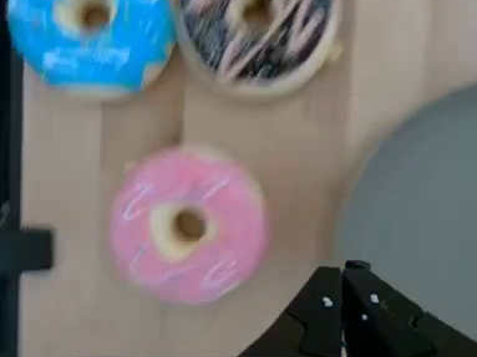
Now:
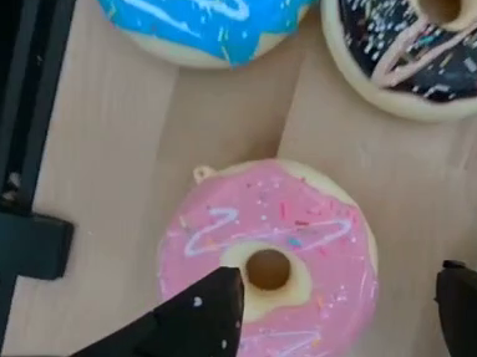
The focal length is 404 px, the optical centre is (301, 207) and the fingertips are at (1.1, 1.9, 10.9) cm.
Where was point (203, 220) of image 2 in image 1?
[130, 196]
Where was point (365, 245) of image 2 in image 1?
[244, 188]
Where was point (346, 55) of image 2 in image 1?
[199, 68]
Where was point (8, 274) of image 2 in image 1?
[13, 274]
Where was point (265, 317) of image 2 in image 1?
[190, 254]
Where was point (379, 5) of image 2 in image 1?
[206, 35]
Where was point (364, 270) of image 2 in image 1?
[246, 205]
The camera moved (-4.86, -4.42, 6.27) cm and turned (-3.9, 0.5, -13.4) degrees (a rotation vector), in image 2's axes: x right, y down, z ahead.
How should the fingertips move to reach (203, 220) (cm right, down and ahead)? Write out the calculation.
Same point in image 1: (130, 196)
Lens distortion: small
Without the rotation = (130, 196) rotated by (3.9, -0.5, 13.4) degrees = (135, 128)
Disparity in y = 128 - 220 = -92 px
Pixels from centre = 128 - 207 = -79 px
Depth = (focal length · move down - pixels from centre · move ahead) / disparity = (404 · (-4.42) - (-79) · 6.27) / (-92) = (-1785.68 - (-495.33)) / (-92) = -1290.35 / (-92) = 14.0 cm
Right of the camera = (x - centre x) · depth / focal length = (203 - 301) · 14.0 / 404 = -3.4 cm
Down from the camera = (y - centre y) · depth / focal length = (220 - 207) · 14.0 / 404 = 0.5 cm
From the fingertips = (right, down, depth) - fingertips = (-3.4, 0.5, 14.0) - (1.1, 1.9, 10.9) = (-4.5, -1.4, 3.1) cm
Between the fingers? no
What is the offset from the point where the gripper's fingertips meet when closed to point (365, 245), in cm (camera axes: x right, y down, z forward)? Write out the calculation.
Same point in image 1: (244, 188)
Lens distortion: small
Without the rotation = (244, 188) rotated by (3.9, -0.5, 13.4) degrees = (249, 147)
Disparity in x = 249 - 365 = -116 px
Pixels from centre = 249 - 301 = -52 px
Depth = (focal length · move right - pixels from centre · move ahead) / disparity = (404 · (-4.86) - (-52) · 6.27) / (-116) = (-1963.44 - (-326.04)) / (-116) = -1637.4 / (-116) = 14.1 cm
Right of the camera = (x - centre x) · depth / focal length = (365 - 301) · 14.1 / 404 = 2.2 cm
Down from the camera = (y - centre y) · depth / focal length = (245 - 207) · 14.1 / 404 = 1.3 cm
From the fingertips = (right, down, depth) - fingertips = (2.2, 1.3, 14.1) - (1.1, 1.9, 10.9) = (1.1, -0.6, 3.2) cm
Between the fingers? no
